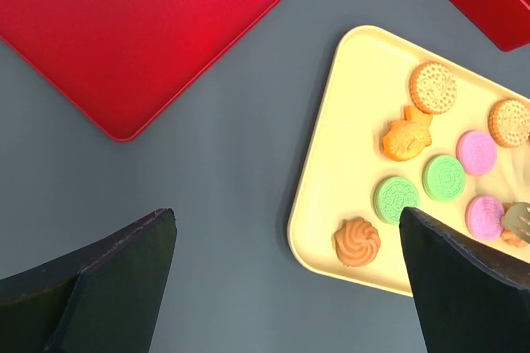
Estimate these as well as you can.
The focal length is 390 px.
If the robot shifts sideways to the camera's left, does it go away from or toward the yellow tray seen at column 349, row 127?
away from
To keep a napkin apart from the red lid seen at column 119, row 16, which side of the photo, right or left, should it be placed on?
right
